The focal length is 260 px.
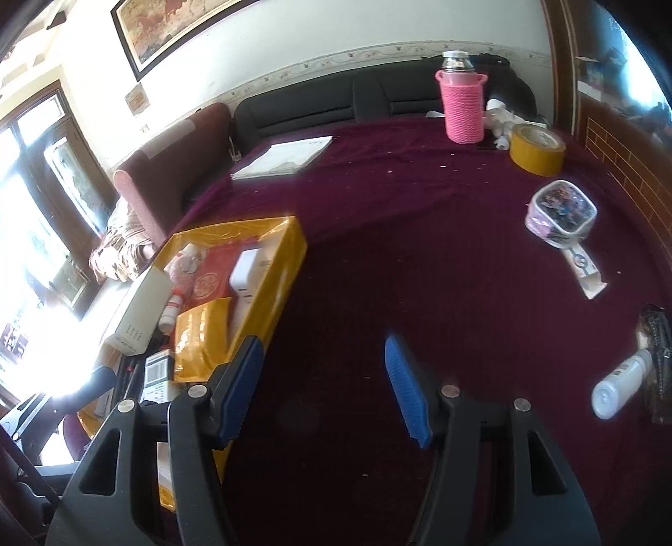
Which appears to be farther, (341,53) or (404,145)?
(341,53)

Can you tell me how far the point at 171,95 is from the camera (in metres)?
1.450

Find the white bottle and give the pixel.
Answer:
(621, 384)

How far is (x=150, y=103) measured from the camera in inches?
58.98

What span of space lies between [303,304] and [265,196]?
266mm

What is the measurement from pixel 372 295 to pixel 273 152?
50.6 cm

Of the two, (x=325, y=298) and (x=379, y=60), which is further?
(x=379, y=60)

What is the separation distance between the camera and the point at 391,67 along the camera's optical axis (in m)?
1.038

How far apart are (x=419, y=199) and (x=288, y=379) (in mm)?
266

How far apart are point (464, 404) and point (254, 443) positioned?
173 millimetres

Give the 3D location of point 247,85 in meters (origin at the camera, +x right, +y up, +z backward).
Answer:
(-0.528, 1.322, -1.379)

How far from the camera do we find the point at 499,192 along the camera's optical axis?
11.04 inches

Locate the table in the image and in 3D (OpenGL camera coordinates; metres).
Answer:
(377, 260), at (0.056, 0.017, -0.264)

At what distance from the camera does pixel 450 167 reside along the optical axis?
13.66 inches

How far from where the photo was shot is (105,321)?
1.671m

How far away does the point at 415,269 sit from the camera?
24.2cm

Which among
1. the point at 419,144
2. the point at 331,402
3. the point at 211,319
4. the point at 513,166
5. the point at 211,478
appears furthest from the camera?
the point at 419,144

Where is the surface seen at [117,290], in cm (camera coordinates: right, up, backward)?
(-195.5, -13.8, -189.4)

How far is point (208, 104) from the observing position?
4.977 ft
